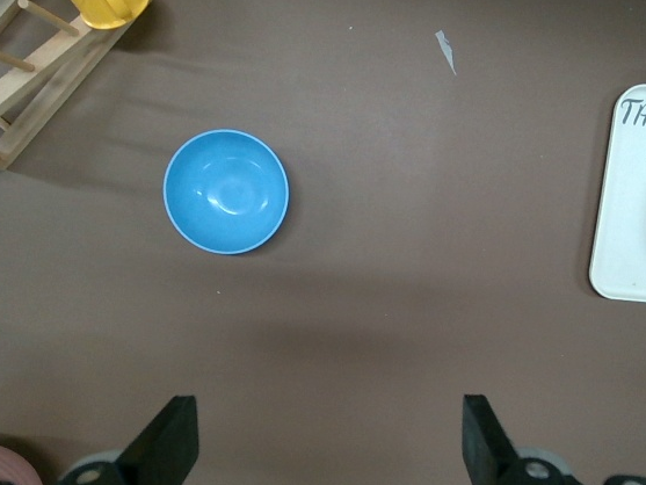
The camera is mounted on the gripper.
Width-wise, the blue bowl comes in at 5.3 inches.
